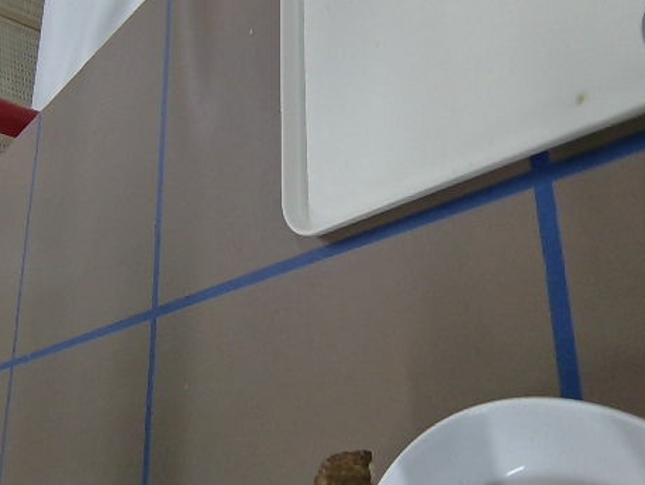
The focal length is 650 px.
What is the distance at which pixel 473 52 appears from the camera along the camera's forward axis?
0.392 m

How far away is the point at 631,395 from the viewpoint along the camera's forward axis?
28.9cm

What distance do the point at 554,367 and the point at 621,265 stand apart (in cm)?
5.6

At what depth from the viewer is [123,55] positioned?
81.0cm

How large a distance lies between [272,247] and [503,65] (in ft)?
0.700

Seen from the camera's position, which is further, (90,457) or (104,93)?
(104,93)

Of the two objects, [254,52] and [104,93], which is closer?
[254,52]

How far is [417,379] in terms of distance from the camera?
0.374m

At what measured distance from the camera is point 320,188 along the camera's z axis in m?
0.470

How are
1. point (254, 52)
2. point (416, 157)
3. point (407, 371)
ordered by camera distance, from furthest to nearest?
point (254, 52), point (416, 157), point (407, 371)

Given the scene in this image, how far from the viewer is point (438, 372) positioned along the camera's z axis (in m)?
0.365

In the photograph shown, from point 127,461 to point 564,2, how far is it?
20.34 inches

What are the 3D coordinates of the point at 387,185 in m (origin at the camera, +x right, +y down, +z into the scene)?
(0.041, -0.036, 0.421)

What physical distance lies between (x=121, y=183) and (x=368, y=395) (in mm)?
452

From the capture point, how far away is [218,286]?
544 millimetres

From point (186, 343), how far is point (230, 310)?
6.6cm

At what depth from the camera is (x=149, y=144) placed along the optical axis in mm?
700

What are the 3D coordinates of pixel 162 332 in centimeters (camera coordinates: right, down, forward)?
(-15.0, 8.4, 59.9)

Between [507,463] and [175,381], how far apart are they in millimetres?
344

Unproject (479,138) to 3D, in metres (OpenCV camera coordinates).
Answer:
(0.088, -0.058, 0.376)

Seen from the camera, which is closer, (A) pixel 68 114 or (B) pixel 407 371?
(B) pixel 407 371

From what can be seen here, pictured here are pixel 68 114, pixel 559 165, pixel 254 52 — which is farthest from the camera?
pixel 68 114

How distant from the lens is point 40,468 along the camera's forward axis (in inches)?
29.52
